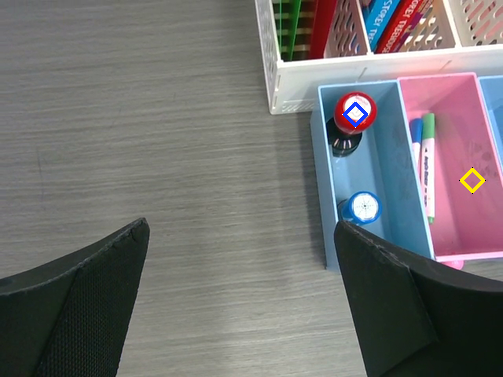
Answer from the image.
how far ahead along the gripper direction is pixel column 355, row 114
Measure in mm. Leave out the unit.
138
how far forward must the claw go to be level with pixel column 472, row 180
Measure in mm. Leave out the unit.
109
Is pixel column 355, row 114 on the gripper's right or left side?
right
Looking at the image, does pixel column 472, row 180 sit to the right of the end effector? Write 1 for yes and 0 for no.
1
